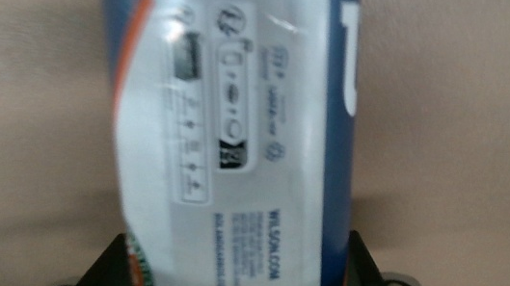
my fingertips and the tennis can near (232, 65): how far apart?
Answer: 4.1 inches
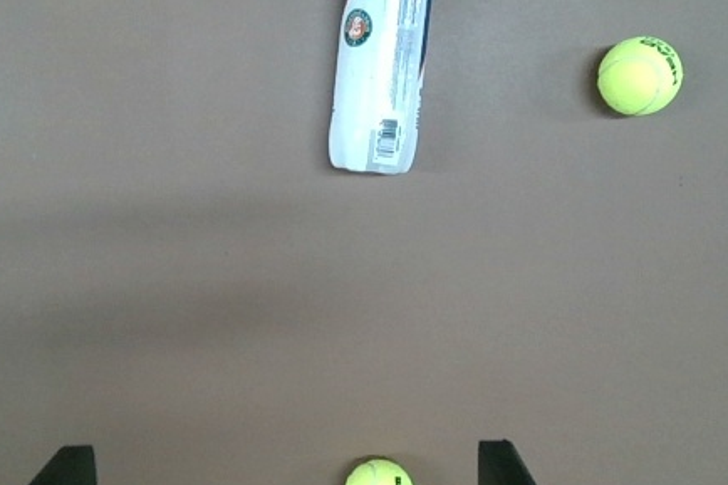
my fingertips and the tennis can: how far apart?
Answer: 16.2 inches
